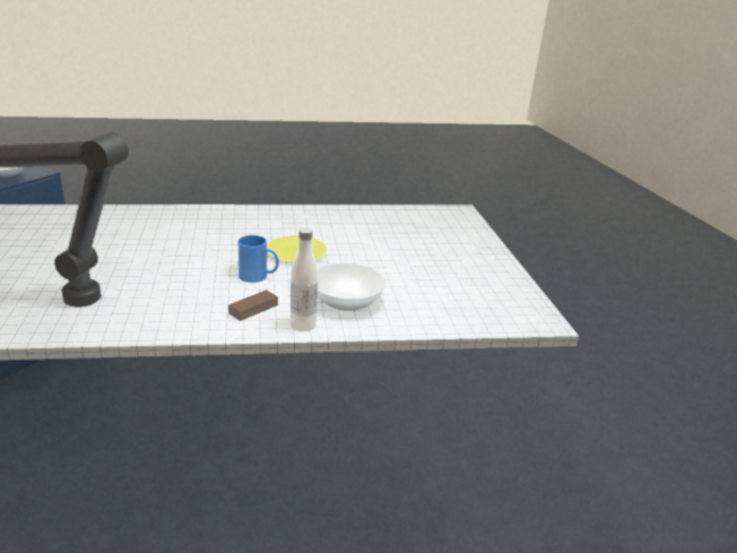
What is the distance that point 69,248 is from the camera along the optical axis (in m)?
1.364

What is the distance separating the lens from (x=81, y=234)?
133.6 cm

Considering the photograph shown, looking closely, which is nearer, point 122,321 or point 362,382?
point 122,321

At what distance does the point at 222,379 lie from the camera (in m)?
2.401

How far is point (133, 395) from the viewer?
227.7 centimetres

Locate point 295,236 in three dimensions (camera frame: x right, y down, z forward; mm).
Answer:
(-207, -112, 1800)

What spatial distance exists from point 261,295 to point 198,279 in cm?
20.6

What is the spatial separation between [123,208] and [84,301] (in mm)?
604

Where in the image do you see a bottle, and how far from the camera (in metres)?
[304, 284], 1.342 metres

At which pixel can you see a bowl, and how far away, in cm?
(349, 285), 157.2 cm

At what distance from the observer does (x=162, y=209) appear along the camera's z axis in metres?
1.951

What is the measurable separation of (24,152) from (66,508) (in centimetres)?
108.8

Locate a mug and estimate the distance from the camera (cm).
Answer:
(254, 259), 154.7 cm

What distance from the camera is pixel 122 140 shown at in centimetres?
126.6

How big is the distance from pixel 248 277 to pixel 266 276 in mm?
50

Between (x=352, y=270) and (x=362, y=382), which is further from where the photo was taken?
(x=362, y=382)

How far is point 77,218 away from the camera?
1.320 meters

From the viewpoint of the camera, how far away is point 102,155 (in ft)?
4.000

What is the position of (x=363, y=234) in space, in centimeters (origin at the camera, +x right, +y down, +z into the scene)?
(-1.6, -12.3, 188.6)

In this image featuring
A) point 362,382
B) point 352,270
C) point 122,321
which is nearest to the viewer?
point 122,321

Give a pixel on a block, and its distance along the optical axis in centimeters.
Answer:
(252,304), 143.1 centimeters
